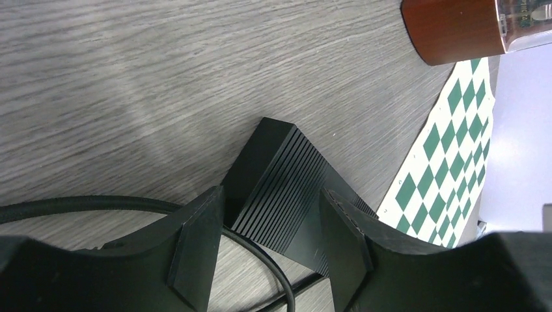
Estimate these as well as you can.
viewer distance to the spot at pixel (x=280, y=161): 15.5 cm.
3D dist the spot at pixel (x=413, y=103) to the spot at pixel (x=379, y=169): 8.2 cm.
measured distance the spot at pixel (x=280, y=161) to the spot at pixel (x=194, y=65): 6.6 cm.
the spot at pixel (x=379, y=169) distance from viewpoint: 28.0 cm.
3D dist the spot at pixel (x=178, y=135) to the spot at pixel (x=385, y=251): 11.3 cm.
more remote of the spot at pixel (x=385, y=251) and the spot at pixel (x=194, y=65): The spot at pixel (x=194, y=65).
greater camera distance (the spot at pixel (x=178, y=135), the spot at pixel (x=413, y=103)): The spot at pixel (x=413, y=103).
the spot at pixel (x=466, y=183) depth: 48.2 cm.
